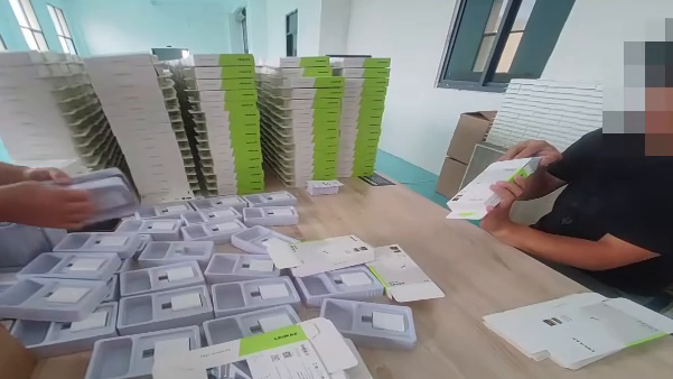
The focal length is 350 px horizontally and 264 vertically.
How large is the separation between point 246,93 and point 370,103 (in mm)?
411

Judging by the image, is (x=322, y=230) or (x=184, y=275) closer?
(x=184, y=275)

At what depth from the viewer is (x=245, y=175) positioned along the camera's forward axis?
104.5 centimetres

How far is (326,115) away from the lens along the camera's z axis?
3.542 ft

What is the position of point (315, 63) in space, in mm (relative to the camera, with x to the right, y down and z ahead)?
(-69, -462, 1092)

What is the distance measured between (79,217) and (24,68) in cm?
48.2

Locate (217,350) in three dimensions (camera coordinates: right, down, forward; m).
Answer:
(-0.145, 0.261, 0.374)

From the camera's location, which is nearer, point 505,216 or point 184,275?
point 184,275

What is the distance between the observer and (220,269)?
1.986ft

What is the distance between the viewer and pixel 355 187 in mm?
1183

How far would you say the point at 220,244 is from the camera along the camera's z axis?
2.402ft

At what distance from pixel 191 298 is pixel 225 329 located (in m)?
0.106

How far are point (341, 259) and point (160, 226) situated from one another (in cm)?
46.2

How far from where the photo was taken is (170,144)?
0.925 meters

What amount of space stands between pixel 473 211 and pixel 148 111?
31.93 inches

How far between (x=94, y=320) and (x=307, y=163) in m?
0.811

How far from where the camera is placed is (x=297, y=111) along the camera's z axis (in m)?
1.049

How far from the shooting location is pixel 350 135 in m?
1.210

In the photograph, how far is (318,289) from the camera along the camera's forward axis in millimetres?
576

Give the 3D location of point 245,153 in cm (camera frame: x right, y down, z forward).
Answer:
(-26.2, -13.4, 100.4)
